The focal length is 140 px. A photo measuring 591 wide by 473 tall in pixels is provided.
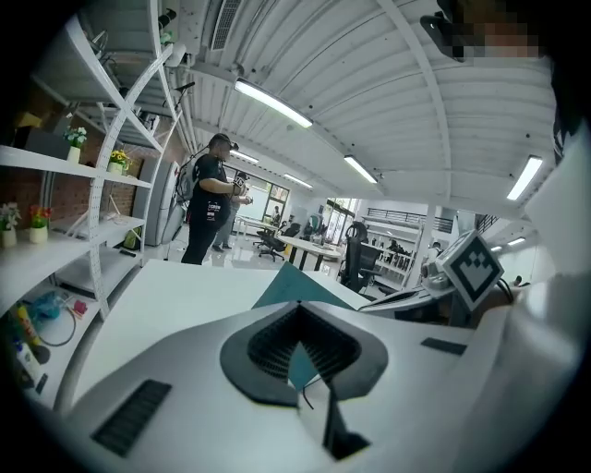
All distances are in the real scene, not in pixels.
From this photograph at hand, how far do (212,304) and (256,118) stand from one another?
326.5 centimetres

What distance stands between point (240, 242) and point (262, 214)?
46.96 inches

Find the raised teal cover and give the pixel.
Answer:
[294, 289]

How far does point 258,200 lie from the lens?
4532mm

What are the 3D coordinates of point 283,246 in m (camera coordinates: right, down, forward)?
(-0.292, 0.282, 3.204)

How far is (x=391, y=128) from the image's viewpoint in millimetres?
1625

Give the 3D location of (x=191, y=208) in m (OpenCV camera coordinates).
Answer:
(-0.917, -0.226, 1.040)

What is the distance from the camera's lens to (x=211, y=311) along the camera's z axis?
0.259 meters

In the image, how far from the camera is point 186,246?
228.1 centimetres

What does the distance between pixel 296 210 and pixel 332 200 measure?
4.045 ft

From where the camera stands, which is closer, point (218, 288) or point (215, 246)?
point (218, 288)

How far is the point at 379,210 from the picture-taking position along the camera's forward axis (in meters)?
4.170

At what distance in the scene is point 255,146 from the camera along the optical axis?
3.320m

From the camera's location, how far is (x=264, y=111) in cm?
202.5

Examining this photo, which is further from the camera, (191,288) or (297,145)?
(297,145)

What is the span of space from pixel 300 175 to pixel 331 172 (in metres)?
1.026

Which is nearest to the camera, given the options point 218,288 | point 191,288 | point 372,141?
point 191,288

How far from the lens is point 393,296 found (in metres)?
0.183
